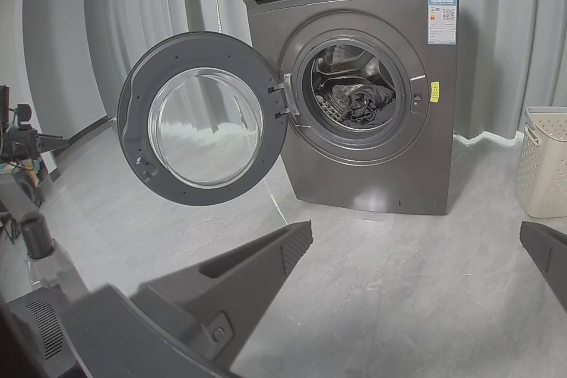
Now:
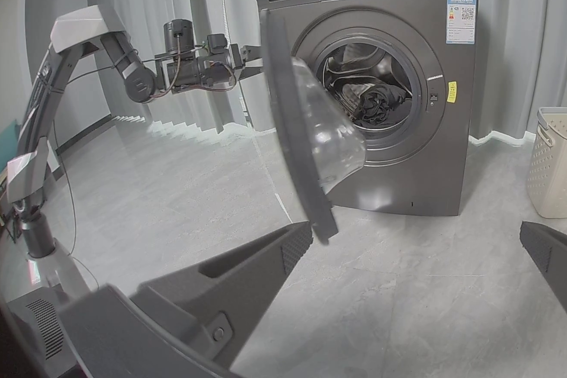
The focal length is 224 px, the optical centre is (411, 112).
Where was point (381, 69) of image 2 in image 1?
[370, 70]
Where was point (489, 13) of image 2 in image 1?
[477, 14]
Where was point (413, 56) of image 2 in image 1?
[397, 57]
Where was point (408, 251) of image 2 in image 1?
[395, 250]
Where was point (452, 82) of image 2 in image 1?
[435, 82]
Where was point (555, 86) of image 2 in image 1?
[546, 86]
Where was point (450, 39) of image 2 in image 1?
[431, 40]
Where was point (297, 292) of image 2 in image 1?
[286, 289]
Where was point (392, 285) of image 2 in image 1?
[378, 283]
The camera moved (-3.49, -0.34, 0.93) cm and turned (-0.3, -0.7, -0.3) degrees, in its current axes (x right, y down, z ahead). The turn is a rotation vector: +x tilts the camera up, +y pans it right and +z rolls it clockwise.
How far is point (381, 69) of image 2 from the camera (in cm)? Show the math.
Match in image 1: (370, 70)
Lens distortion: small
With the camera's turn undone = (370, 70) rotated by (0.3, 0.7, 0.3) degrees = (373, 69)
Disparity in x = 373 - 381 = -8 px, too small to triangulate
Depth by eye ≈ 82.8 cm
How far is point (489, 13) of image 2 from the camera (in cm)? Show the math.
Match in image 1: (477, 14)
Lens distortion: too large to triangulate
Depth by eye ≈ 95.4 cm
